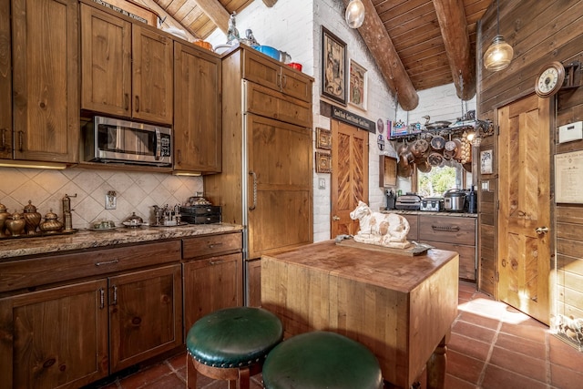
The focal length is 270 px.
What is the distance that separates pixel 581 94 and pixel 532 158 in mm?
696

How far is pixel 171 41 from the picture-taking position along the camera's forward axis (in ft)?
7.62

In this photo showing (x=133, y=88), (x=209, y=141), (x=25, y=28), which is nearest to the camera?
(x=25, y=28)

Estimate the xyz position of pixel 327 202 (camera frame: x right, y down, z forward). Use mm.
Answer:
(453, 103, 3418)

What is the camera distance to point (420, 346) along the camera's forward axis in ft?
3.60

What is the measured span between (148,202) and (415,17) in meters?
4.27

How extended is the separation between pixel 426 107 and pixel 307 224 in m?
3.52

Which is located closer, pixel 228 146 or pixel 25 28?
pixel 25 28

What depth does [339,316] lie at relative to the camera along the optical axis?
1166 mm

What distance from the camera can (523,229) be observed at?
2.81 meters

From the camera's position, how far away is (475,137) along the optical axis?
3330mm

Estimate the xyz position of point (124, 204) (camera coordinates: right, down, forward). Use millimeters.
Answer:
(-1474, 88, 2395)

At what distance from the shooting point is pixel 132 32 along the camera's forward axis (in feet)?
6.91

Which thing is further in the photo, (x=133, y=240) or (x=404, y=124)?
(x=404, y=124)

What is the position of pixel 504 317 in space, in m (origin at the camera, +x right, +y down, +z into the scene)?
(2.15, 1.24, 2.74)

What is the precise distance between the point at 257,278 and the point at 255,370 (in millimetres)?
1502

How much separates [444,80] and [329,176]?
2.99m

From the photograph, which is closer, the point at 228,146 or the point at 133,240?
the point at 133,240

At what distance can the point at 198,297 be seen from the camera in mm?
2150

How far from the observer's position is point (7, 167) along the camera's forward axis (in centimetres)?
188

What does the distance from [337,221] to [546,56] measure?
2634mm

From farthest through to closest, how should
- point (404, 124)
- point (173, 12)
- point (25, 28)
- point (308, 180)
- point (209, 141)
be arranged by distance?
1. point (404, 124)
2. point (173, 12)
3. point (308, 180)
4. point (209, 141)
5. point (25, 28)

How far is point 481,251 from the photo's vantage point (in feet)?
11.4
